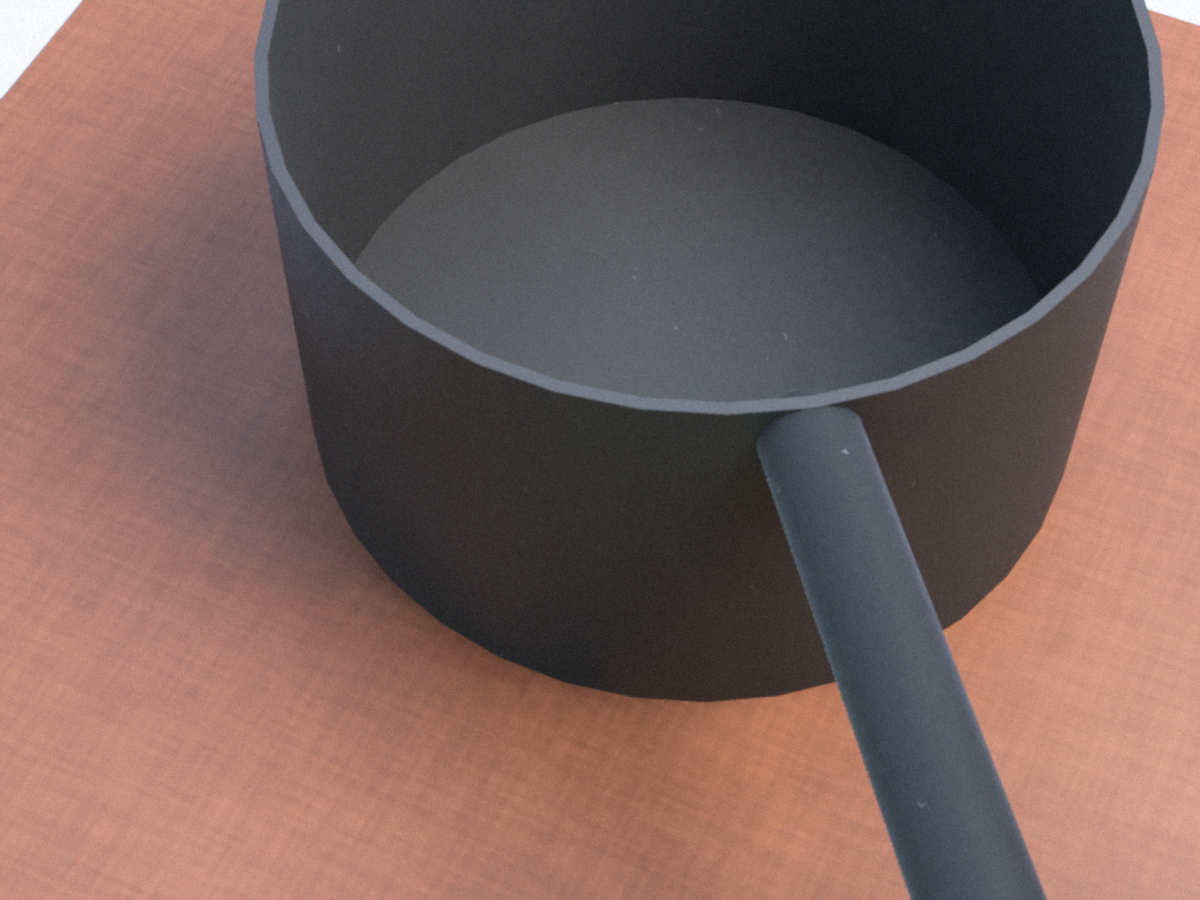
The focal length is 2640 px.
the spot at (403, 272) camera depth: 0.689 m
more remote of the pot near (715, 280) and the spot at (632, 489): The pot near (715, 280)
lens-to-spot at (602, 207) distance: 0.703 m
